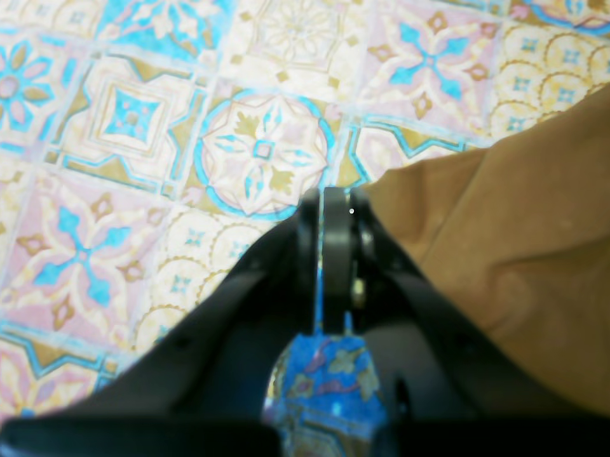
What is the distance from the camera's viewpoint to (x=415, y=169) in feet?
0.648

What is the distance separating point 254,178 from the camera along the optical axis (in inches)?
8.52

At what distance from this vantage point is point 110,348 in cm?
20.4

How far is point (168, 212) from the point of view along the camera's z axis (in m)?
0.218

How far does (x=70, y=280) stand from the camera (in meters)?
0.215

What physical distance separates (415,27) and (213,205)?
180 mm

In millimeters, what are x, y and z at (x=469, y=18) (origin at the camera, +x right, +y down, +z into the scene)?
(112, -143, 226)

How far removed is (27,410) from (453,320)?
244 millimetres

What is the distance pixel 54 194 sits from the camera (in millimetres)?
228

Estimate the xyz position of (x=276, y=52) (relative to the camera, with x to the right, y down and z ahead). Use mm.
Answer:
(-19, -118, 234)

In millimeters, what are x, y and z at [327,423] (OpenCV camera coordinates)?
(13, 105, 184)

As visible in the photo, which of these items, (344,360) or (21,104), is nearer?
(344,360)

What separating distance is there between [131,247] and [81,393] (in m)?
0.084

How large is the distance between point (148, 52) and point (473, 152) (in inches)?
8.82

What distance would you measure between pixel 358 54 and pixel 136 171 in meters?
0.162

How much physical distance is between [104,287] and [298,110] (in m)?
0.159

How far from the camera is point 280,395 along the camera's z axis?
0.190 m

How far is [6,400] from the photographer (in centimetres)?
20.4

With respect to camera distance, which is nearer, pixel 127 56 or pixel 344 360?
pixel 344 360

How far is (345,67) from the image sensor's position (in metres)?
0.227
